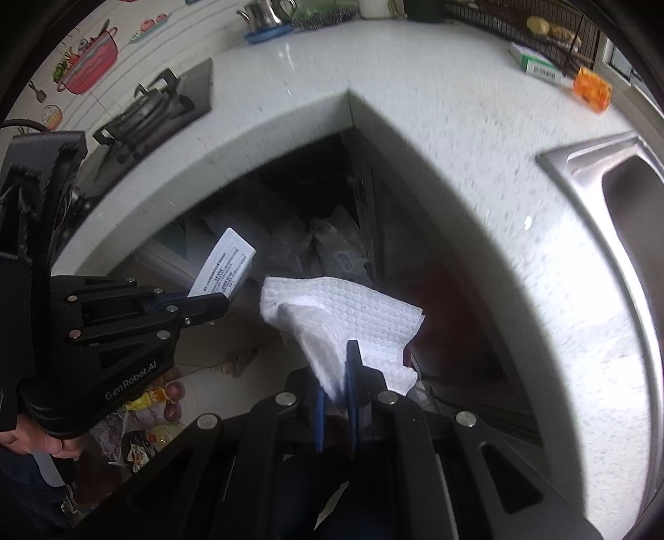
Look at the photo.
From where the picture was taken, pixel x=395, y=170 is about 192 mm away.
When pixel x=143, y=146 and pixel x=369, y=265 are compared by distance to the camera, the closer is pixel x=143, y=146.
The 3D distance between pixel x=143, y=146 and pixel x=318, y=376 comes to 378 mm.
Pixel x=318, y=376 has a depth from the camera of 93 mm.
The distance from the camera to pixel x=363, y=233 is 570 mm.
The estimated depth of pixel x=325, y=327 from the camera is 112 mm.
